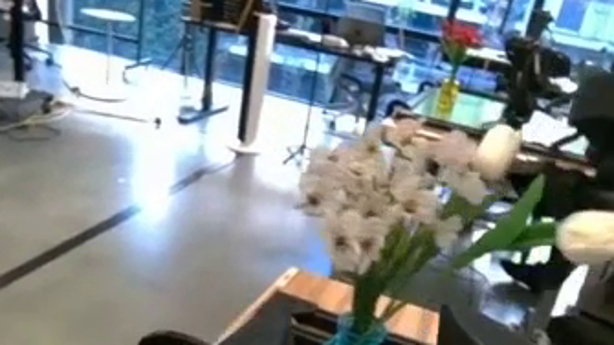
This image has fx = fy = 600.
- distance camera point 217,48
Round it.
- About 477 centimeters from the camera.
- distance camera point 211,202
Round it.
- About 328 centimeters from the camera.
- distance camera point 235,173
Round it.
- About 380 centimeters from the camera.
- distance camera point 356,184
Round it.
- About 43 centimeters from the camera.
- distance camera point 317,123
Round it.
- About 464 centimeters from the camera.
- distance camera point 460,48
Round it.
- About 245 centimeters from the camera.
